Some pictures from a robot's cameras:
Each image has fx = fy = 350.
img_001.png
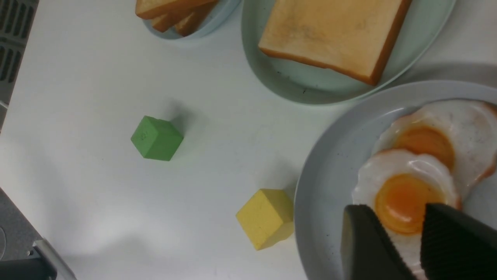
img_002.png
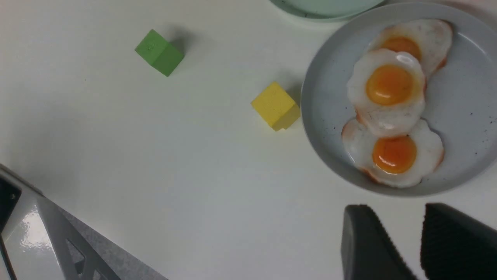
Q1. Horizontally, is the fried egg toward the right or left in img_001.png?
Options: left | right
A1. right

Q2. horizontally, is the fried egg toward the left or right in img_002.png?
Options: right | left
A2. right

